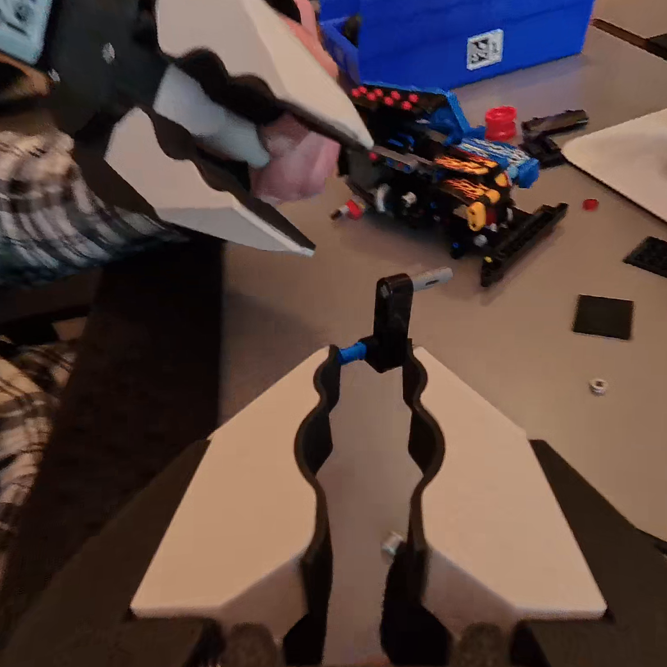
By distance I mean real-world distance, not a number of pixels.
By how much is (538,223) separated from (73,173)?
0.323 meters

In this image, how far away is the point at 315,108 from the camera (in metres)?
0.136

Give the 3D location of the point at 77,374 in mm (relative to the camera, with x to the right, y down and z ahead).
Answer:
(-159, 30, 298)

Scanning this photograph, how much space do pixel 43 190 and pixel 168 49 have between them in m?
0.235

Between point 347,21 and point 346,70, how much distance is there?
122 millimetres

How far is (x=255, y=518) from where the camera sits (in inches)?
2.89

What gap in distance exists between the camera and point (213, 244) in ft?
1.305

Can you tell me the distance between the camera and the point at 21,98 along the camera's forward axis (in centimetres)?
67.5

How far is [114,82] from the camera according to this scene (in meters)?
0.192

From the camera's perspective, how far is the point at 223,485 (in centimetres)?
8.1

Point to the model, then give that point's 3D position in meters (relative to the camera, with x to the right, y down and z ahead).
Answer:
(444, 186), at (0.075, -0.092, 0.307)

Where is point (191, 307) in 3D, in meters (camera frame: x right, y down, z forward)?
(-0.097, -0.014, 0.331)

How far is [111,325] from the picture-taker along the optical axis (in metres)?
0.330

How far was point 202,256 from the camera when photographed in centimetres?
38.1
